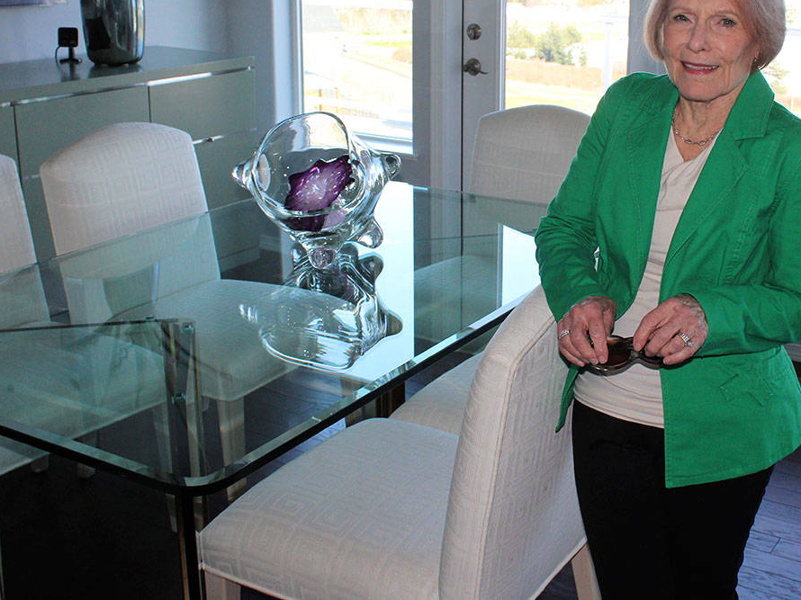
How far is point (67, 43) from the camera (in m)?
3.637
